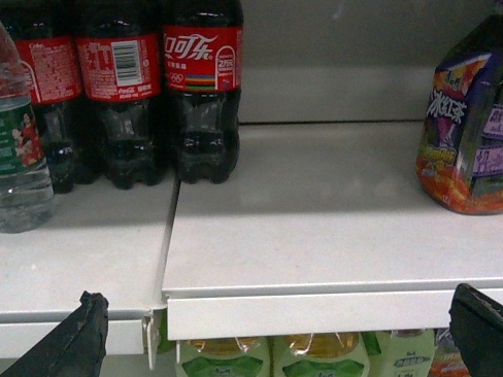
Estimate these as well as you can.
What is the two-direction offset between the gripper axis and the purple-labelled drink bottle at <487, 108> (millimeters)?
200mm to the right, 30mm down
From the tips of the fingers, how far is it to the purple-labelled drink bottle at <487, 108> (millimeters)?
341mm
